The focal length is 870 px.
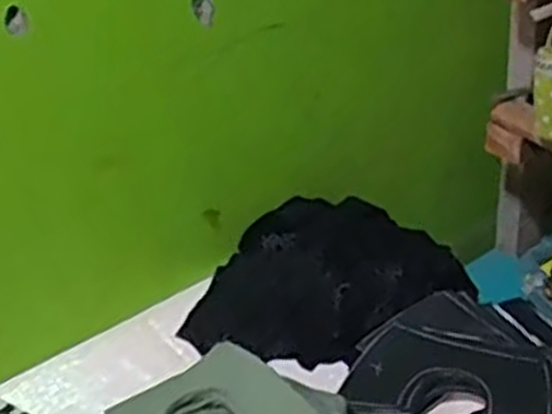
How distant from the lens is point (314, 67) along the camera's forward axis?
90.1 cm

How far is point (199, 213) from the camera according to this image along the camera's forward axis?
878 millimetres

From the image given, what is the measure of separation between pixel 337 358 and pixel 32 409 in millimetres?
262

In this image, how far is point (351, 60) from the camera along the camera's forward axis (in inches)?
36.45

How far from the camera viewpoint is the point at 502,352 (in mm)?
736

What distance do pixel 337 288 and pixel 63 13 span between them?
12.53 inches

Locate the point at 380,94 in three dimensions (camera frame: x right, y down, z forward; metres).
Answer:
(0.117, -0.124, 0.974)

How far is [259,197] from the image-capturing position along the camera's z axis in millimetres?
909

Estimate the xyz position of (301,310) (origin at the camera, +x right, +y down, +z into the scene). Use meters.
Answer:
(0.024, 0.096, 0.820)

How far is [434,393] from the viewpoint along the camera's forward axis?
28.79 inches

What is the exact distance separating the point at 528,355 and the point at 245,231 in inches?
12.69

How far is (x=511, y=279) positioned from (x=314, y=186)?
32.8cm

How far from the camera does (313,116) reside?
0.925 meters

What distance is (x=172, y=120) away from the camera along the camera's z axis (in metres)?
0.814

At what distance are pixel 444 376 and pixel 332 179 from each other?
297 millimetres

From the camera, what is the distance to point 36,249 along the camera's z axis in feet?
2.614

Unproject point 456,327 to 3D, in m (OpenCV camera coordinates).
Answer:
(0.162, 0.108, 0.773)
